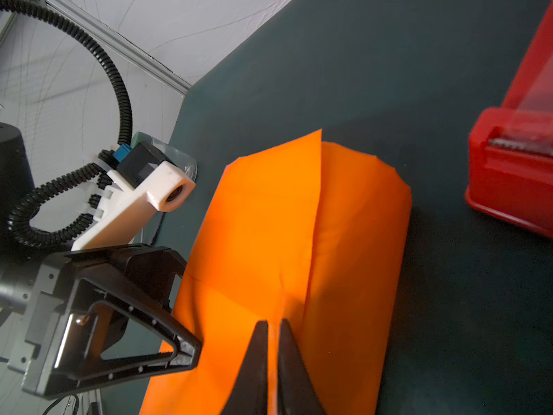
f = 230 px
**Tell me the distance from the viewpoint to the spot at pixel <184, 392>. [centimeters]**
13.9 cm

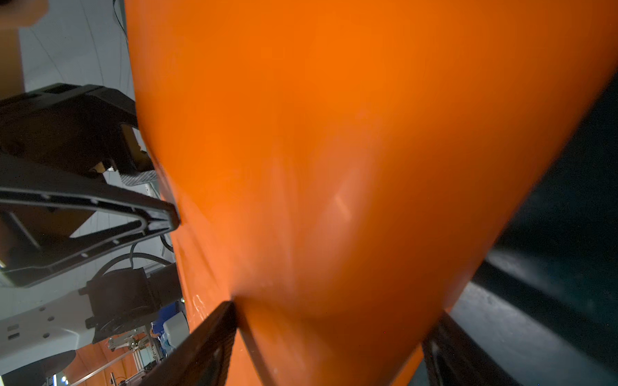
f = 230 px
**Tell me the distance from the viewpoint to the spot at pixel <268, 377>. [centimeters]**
9.0 cm

